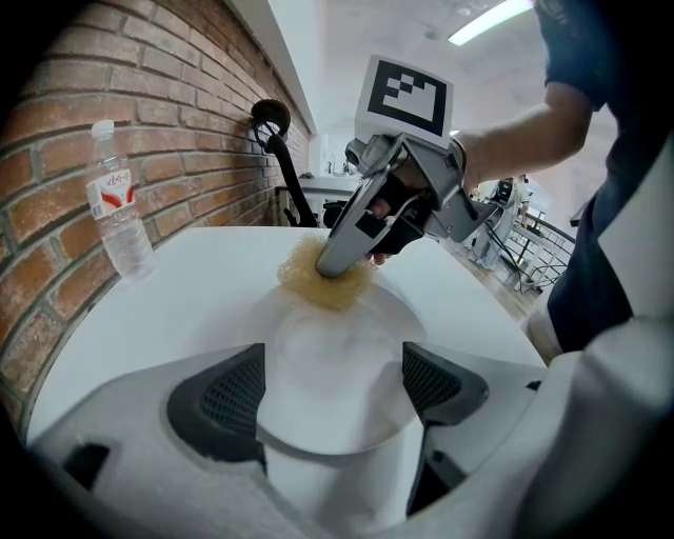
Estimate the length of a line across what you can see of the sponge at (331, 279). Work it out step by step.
Real size: about 8.3 cm
Endpoints: (289, 255), (360, 296)
Size in pixels = sqrt((360 - 289)^2 + (296 - 255)^2) = 82 px
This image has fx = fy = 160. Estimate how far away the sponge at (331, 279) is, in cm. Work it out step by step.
Distance = focal length * real size / size in pixels = 160 * 8.3 / 82 = 16.2 cm
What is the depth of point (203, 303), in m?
0.14
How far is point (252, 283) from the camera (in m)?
0.17
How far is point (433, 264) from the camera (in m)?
0.24
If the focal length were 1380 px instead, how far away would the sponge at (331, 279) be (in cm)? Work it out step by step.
Distance = focal length * real size / size in pixels = 1380 * 8.3 / 82 = 139.7 cm
